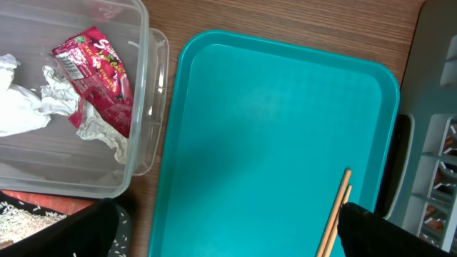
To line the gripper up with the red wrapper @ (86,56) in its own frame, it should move 16.7 cm left and 3.0 cm up.
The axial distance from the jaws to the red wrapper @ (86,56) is 20.9 cm.
